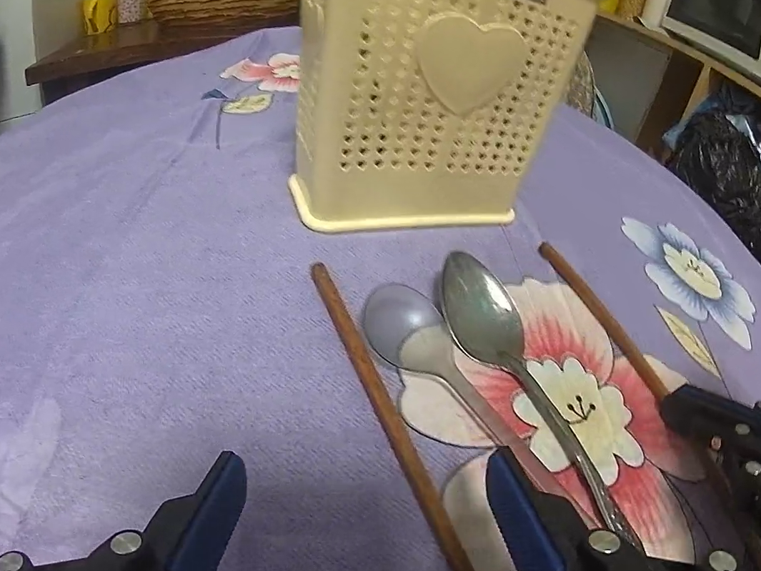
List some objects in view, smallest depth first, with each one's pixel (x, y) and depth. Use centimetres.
metal spoon: [400, 324], 17.2 cm
metal spoon: [481, 315], 17.7 cm

